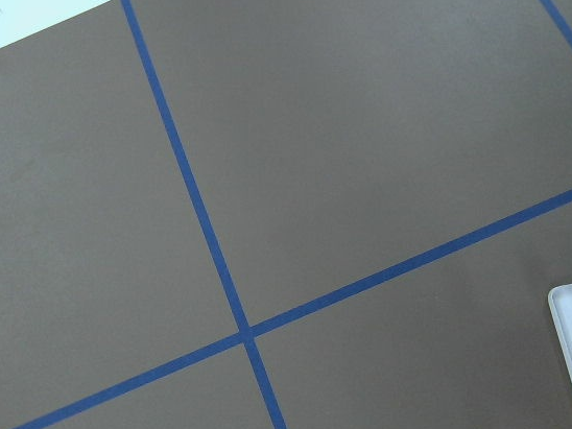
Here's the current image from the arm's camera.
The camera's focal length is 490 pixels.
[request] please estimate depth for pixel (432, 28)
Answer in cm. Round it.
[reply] roughly 49cm
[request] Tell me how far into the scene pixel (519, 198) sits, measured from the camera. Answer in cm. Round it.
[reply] roughly 44cm
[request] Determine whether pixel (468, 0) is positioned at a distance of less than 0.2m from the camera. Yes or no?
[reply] no
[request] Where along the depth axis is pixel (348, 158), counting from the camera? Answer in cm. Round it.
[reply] roughly 47cm
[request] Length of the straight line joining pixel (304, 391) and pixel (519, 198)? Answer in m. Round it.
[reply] roughly 0.26m
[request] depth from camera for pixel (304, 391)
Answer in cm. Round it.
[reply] roughly 42cm
